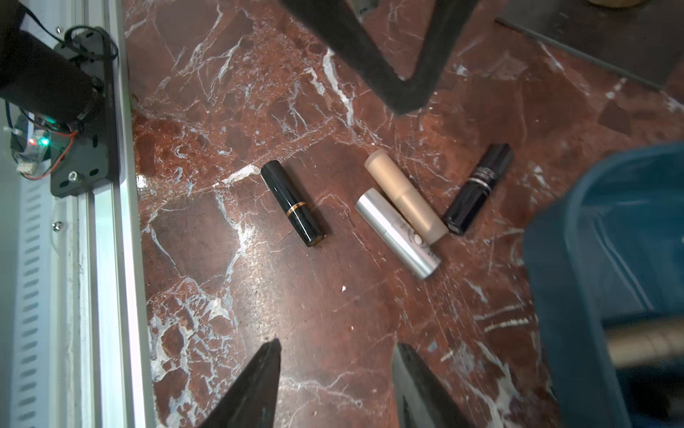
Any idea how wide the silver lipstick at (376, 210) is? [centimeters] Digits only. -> 2.2
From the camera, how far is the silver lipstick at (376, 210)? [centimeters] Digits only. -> 19.1
